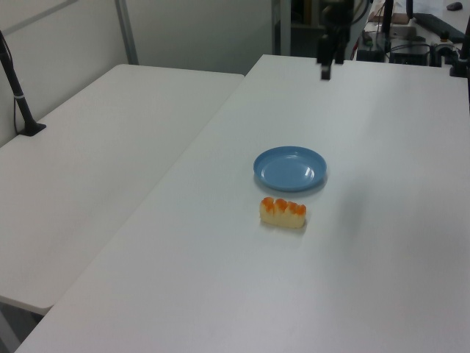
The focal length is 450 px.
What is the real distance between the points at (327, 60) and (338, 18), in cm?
8.6
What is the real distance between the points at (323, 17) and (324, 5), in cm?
2.4
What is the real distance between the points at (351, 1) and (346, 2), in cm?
1.2
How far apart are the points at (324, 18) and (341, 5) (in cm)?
4.1
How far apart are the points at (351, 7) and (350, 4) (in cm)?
1.0
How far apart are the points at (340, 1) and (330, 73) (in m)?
0.15
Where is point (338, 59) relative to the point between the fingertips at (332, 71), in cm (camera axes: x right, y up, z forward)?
1.9, 3.3, 2.4
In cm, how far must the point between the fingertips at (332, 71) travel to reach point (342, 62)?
4.5
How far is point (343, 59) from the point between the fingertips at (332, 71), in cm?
4.7
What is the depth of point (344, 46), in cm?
103.3
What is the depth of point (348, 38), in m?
1.04
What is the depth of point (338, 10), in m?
0.92
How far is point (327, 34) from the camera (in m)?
0.95
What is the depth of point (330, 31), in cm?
94.7
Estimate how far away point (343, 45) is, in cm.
103.0
